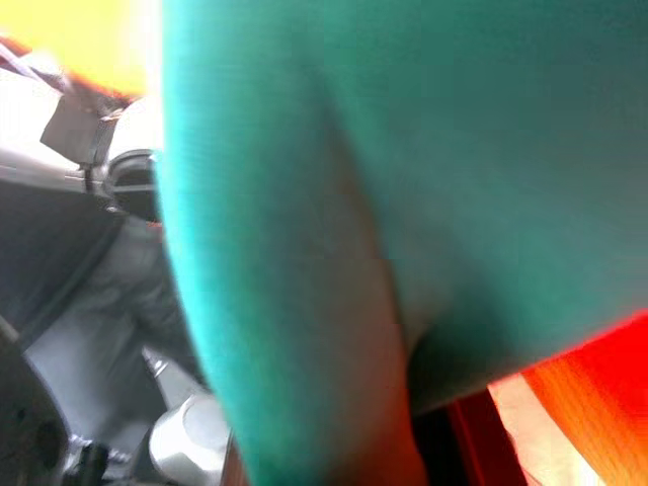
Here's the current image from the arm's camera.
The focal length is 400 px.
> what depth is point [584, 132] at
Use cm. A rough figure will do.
About 5 cm from the camera.
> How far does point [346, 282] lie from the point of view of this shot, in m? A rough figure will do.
Point [346, 282] sits about 0.06 m away.
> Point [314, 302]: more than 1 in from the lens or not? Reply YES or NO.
YES
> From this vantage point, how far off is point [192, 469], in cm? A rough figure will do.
About 36 cm from the camera.
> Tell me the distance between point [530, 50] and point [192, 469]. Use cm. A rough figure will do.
They're about 41 cm apart.
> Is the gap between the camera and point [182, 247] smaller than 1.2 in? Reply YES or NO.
NO
